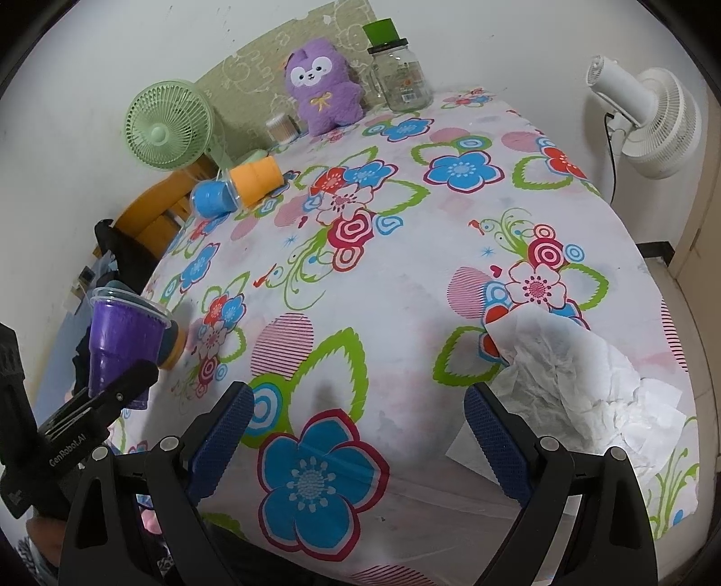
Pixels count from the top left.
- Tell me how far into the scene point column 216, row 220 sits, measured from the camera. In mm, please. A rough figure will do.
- Around 437 millimetres.
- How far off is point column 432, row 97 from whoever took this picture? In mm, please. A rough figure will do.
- Around 418 millimetres.
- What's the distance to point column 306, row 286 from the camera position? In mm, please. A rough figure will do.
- Around 227 millimetres.
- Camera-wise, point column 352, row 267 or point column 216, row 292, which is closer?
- Point column 352, row 267.
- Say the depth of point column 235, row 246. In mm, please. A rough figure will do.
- Around 331 millimetres.
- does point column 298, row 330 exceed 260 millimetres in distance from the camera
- Nope.
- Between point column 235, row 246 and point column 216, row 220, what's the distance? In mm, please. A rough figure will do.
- Around 163 millimetres.
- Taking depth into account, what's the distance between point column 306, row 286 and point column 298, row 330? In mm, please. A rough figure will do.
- Around 42 millimetres.
